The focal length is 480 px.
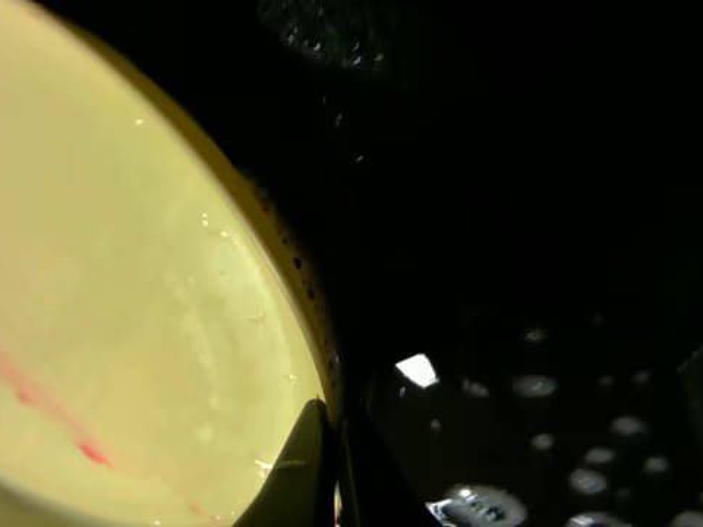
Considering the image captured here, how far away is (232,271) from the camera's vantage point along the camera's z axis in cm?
9.4

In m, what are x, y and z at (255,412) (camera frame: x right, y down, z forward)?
(-0.022, 0.033, 0.105)

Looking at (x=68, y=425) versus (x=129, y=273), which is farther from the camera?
(x=68, y=425)

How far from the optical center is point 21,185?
9.7cm

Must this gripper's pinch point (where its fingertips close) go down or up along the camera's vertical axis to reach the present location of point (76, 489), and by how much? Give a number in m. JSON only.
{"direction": "down", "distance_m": 0.032}

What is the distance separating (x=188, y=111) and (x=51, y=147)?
0.032 meters

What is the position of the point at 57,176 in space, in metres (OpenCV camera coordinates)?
(-0.061, -0.018, 0.094)

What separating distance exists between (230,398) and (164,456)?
3.0cm

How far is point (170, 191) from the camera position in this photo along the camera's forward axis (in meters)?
0.091

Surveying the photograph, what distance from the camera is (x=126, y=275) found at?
0.102m

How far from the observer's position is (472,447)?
10.8cm

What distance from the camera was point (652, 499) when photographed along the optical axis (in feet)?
0.344

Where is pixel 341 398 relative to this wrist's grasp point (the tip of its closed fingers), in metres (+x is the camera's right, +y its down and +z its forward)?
(0.005, -0.009, -0.006)

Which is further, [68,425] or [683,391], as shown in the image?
[68,425]

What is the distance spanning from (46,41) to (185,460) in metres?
0.098

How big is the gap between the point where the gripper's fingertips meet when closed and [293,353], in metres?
0.017

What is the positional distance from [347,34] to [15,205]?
82mm

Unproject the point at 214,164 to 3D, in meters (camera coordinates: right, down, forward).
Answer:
(-0.025, -0.018, 0.086)

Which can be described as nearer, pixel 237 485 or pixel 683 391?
pixel 683 391

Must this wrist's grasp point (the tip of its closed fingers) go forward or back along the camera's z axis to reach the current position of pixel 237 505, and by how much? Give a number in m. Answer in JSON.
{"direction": "forward", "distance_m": 0.022}

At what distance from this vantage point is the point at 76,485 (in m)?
0.132

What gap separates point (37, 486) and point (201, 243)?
105 mm

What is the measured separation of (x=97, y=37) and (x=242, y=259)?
0.047 meters

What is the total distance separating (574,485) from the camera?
0.352 ft

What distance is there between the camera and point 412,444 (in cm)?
11.1
